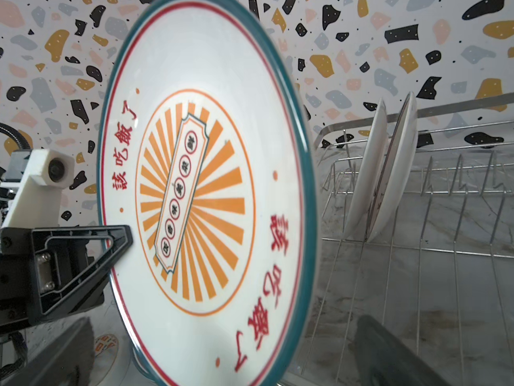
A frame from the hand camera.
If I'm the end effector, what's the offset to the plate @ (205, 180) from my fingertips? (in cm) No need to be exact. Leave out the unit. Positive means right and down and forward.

[-1, -2, 6]

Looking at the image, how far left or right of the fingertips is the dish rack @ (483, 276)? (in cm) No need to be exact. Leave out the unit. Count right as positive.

28

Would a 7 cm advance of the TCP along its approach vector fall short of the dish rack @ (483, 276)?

yes

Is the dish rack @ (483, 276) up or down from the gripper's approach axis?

down

